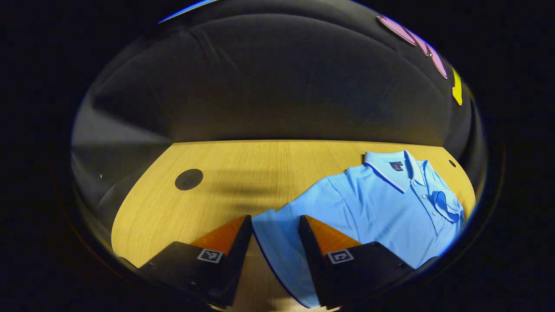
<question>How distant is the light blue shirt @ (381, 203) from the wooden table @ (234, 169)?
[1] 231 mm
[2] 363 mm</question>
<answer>[1] 231 mm</answer>
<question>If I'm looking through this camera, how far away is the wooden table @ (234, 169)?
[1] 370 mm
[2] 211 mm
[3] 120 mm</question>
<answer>[2] 211 mm</answer>
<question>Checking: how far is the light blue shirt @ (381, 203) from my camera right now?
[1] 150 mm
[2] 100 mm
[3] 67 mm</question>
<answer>[1] 150 mm</answer>
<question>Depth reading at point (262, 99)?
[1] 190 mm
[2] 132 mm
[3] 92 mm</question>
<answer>[1] 190 mm</answer>
